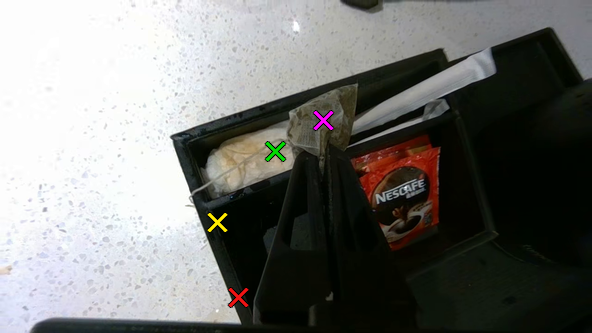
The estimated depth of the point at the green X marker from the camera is 153 millimeters.
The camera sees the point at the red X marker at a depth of 153 millimeters.
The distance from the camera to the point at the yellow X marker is 146 millimeters.
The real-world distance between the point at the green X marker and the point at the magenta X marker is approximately 32 millimeters.
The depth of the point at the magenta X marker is 136 millimeters.
